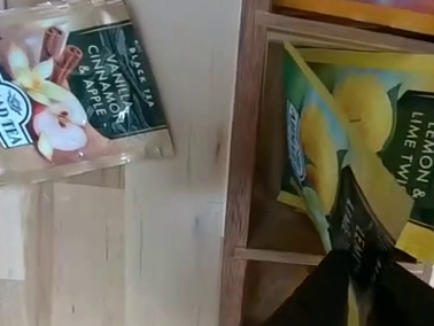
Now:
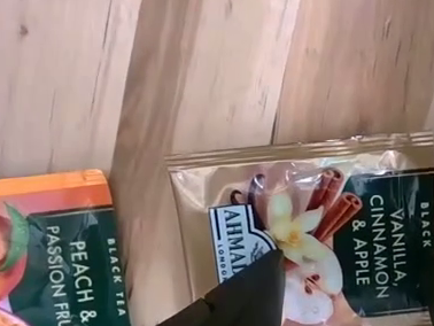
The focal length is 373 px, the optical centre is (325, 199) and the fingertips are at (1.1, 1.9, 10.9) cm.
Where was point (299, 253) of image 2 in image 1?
[45, 96]
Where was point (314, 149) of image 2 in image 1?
[35, 13]
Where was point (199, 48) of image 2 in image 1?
out of view
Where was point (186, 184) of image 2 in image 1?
out of view
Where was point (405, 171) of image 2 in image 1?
[109, 24]
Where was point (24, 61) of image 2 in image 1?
out of view
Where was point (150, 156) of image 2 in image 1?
out of view
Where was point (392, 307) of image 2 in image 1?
[129, 129]
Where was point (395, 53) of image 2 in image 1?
out of view
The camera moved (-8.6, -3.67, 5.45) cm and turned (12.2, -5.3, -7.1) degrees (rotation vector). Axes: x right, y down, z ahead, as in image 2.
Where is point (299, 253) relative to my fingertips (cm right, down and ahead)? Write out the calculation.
Match in image 1: (45, 96)
Lens distortion: small
Without the rotation = (45, 96) rotated by (-12.2, 5.3, 7.1) degrees = (114, 153)
Shift in x = 114 − 299 = -185 px
Pixels from centre = 114 − 325 = -211 px
Depth = (focal length × move right − pixels from centre × move ahead) / shift = (373 × (-8.6) − (-211) × 5.45) / (-185) = (-3207.8 − (-1149.95)) / (-185) = -2057.85 / (-185) = 11.1 cm
Right of the camera = (x − centre x) × depth / focal length = (299 − 325) × 11.1 / 373 = -0.8 cm
Down from the camera = (y − centre y) × depth / focal length = (253 − 199) × 11.1 / 373 = 1.6 cm
From the fingertips = (right, down, depth) − fingertips = (-0.8, 1.6, 11.1) − (1.1, 1.9, 10.9) = (-1.9, -0.3, 0.2) cm
If I closed now, would that point be between the fingertips? yes
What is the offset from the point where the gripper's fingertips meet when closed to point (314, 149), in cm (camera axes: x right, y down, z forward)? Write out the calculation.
Match in image 1: (35, 13)
Lens distortion: small
Without the rotation = (35, 13) rotated by (-12.2, 5.3, 7.1) degrees = (124, 84)
Shift in x = 124 − 314 = -190 px
Pixels from centre = 124 − 325 = -201 px
Depth = (focal length × move right − pixels from centre × move ahead) / shift = (373 × (-8.6) − (-201) × 5.45) / (-190) = (-3207.8 − (-1095.45)) / (-190) = -2112.35 / (-190) = 11.1 cm
Right of the camera = (x − centre x) × depth / focal length = (314 − 325) × 11.1 / 373 = -0.3 cm
Down from the camera = (y − centre y) × depth / focal length = (149 − 199) × 11.1 / 373 = -1.5 cm
From the fingertips = (right, down, depth) − fingertips = (-0.3, -1.5, 11.1) − (1.1, 1.9, 10.9) = (-1.4, -3.4, 0.2) cm
If I closed now, would that point be between the fingertips? no
